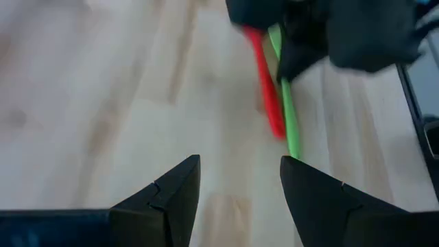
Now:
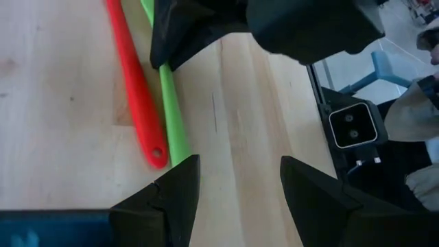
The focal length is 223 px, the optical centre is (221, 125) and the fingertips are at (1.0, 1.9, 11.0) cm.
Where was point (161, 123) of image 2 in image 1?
[282, 113]
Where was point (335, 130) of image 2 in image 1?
[430, 142]
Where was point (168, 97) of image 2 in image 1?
[286, 98]
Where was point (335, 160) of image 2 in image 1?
[431, 170]
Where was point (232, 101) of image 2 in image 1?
[330, 108]
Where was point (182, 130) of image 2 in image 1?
[295, 119]
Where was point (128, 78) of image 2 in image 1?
[263, 85]
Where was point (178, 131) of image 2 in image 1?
[292, 118]
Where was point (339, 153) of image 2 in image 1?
[435, 163]
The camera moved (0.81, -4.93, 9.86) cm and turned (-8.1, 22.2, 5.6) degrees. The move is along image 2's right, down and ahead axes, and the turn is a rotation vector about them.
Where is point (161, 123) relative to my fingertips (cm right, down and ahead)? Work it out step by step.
In image 1: (282, 113)
Lens distortion: small
Corrected for the turn = (282, 113) rotated by (8.1, -22.2, -5.6) degrees = (191, 80)
Disparity in y = 80 - 123 = -43 px
Pixels from centre = 80 - 125 = -45 px
Depth = (focal length * move down - pixels from centre * move ahead) / disparity = (223 * (-4.93) - (-45) * 9.86) / (-43) = (-1099.39 - (-443.7)) / (-43) = -655.69 / (-43) = 15.2 cm
Right of the camera = (x - centre x) * depth / focal length = (161 - 221) * 15.2 / 223 = -4.1 cm
Down from the camera = (y - centre y) * depth / focal length = (123 - 125) * 15.2 / 223 = -0.1 cm
From the fingertips = (right, down, depth) - fingertips = (-4.1, -0.1, 15.2) - (1.0, 1.9, 11.0) = (-5.1, -2.0, 4.2) cm
Would the fingertips close on that exact spot? no
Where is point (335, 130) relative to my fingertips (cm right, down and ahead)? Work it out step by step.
In image 1: (430, 142)
Lens distortion: small
Corrected for the turn = (430, 142) rotated by (8.1, -22.2, -5.6) degrees = (306, 97)
Disparity in y = 97 - 130 = -33 px
Pixels from centre = 97 - 125 = -28 px
Depth = (focal length * move down - pixels from centre * move ahead) / disparity = (223 * (-4.93) - (-28) * 9.86) / (-33) = (-1099.39 - (-276.08)) / (-33) = -823.31 / (-33) = 24.9 cm
Right of the camera = (x - centre x) * depth / focal length = (335 - 221) * 24.9 / 223 = 12.7 cm
Down from the camera = (y - centre y) * depth / focal length = (130 - 125) * 24.9 / 223 = 0.6 cm
From the fingertips = (right, down, depth) - fingertips = (12.7, 0.6, 24.9) - (1.0, 1.9, 11.0) = (11.7, -1.3, 13.9) cm
Would the fingertips close on that exact spot? no
